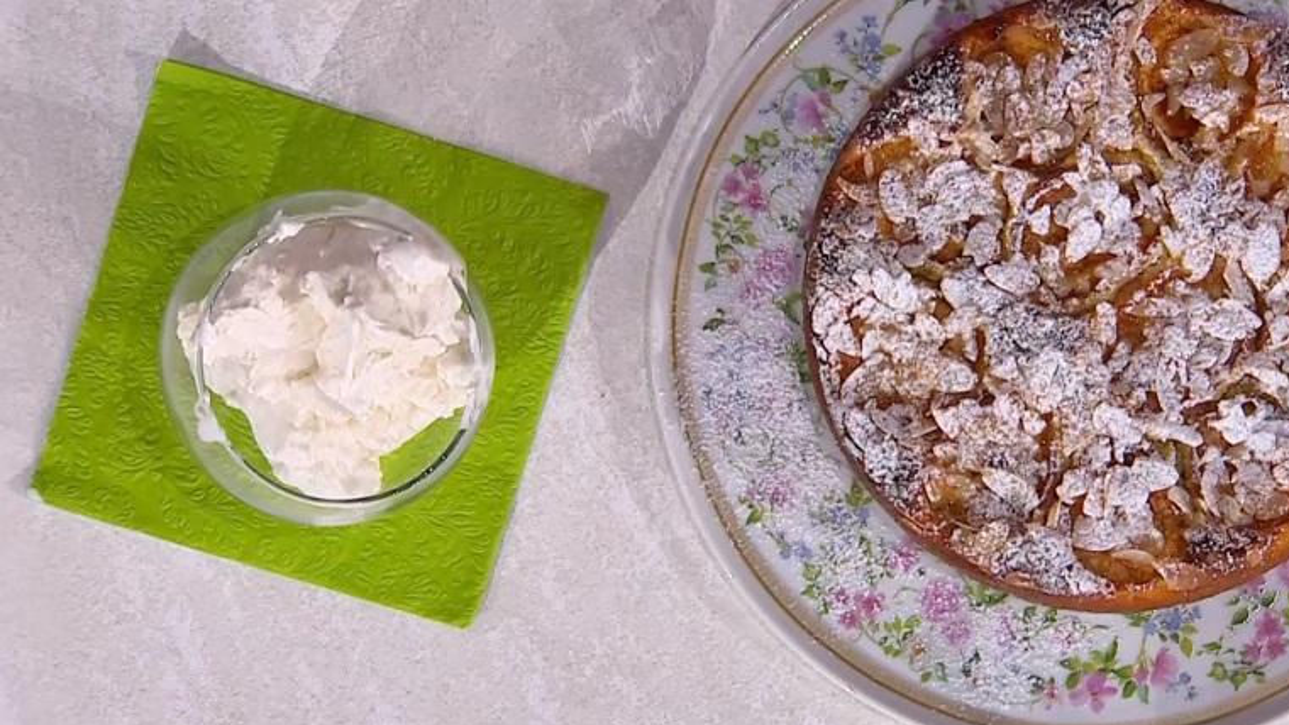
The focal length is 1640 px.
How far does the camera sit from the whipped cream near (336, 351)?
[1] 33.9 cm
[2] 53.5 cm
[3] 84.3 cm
[2]
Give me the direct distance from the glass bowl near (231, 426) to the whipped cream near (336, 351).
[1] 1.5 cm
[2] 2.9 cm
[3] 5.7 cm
[3]
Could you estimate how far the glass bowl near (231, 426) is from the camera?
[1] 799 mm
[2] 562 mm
[2]
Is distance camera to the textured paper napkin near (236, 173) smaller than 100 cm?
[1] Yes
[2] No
[1]
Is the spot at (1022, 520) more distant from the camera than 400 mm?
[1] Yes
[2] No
[1]
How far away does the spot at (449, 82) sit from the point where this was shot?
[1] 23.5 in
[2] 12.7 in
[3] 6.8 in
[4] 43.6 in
[1]
